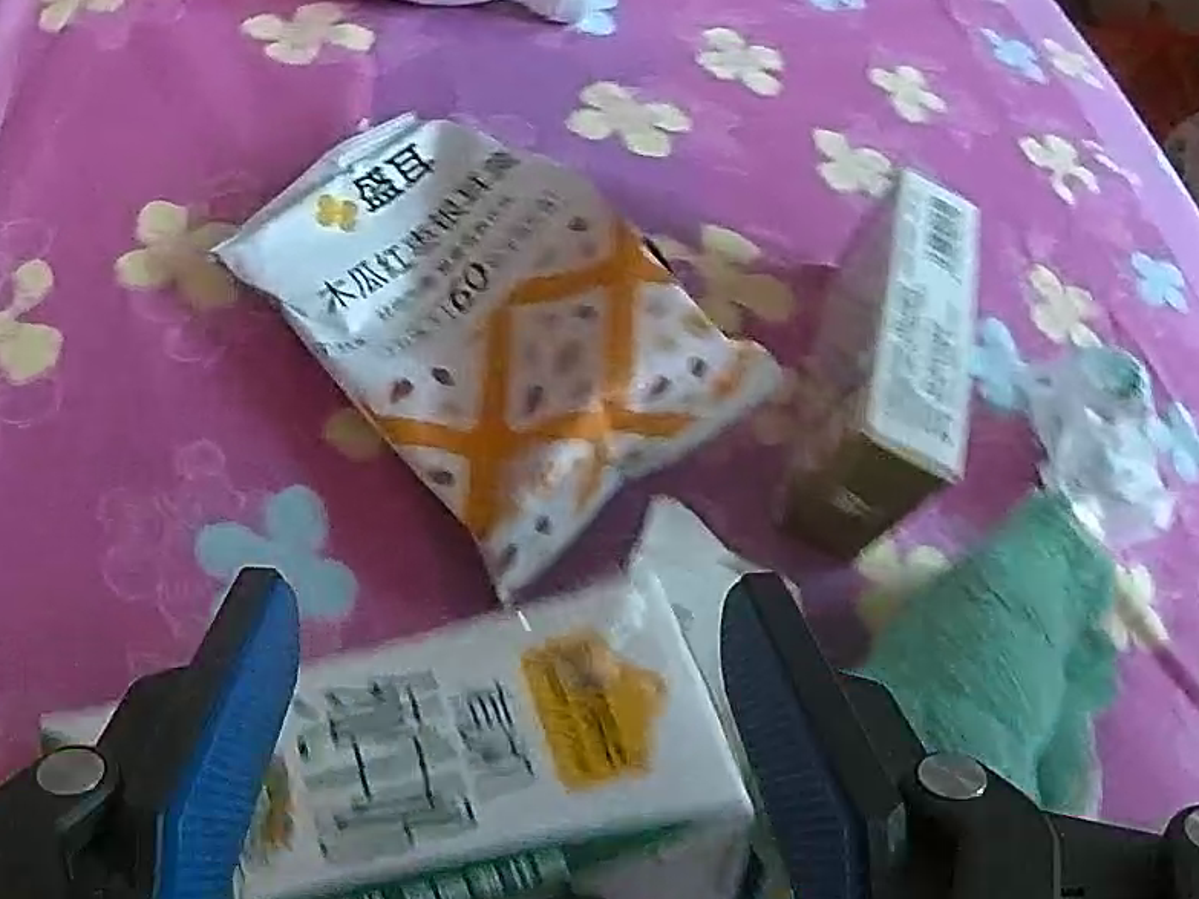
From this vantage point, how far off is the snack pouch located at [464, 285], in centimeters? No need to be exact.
24 cm
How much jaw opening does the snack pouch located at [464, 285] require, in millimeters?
79 mm
